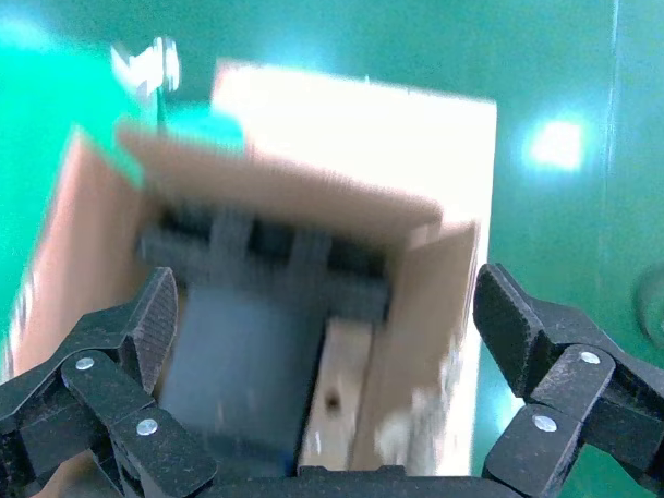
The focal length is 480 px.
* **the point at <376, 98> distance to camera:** 48 cm.
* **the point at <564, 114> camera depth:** 47 cm.
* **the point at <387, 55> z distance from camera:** 49 cm.
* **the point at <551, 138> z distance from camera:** 46 cm.
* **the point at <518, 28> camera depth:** 49 cm.
